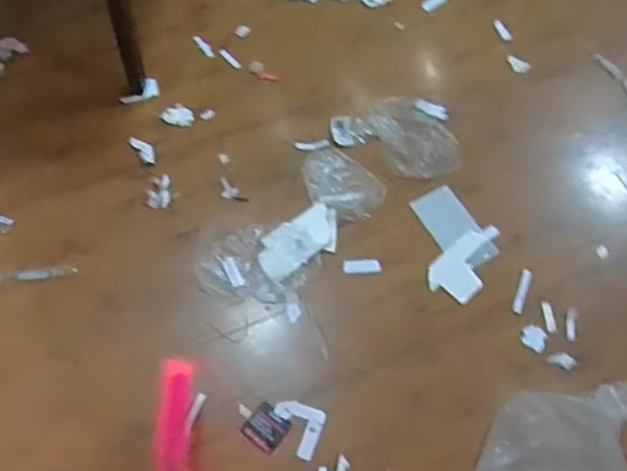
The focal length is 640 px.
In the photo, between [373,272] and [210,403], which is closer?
[210,403]

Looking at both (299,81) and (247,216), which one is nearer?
(247,216)

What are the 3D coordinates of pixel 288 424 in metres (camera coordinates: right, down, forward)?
(-0.048, 0.356, 1.207)

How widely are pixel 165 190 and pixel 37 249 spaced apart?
0.294m

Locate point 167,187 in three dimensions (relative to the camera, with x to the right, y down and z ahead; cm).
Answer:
(-32.6, -10.7, 142.9)

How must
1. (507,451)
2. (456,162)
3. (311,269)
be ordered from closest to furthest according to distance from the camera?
(507,451) → (311,269) → (456,162)

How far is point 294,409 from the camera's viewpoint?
122.2 cm

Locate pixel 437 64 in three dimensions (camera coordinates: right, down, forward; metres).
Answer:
(0.339, -0.466, 1.746)

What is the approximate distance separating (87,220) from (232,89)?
1.578 feet

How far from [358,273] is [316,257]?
97 mm

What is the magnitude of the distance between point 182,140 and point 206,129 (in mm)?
66

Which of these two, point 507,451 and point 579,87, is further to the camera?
point 579,87

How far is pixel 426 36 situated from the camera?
173.6 centimetres

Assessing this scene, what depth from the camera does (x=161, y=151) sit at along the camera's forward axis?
1.484 meters

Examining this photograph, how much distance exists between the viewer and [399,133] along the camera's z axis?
1.498 m

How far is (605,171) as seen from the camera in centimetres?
146.5

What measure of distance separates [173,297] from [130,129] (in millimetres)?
436

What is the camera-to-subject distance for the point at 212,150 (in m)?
1.503

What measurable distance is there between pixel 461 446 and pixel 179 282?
649mm

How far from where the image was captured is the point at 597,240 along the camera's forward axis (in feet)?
4.678

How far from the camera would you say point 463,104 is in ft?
5.747

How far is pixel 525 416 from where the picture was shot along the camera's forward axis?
47.61 inches

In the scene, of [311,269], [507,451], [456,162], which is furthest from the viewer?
[456,162]
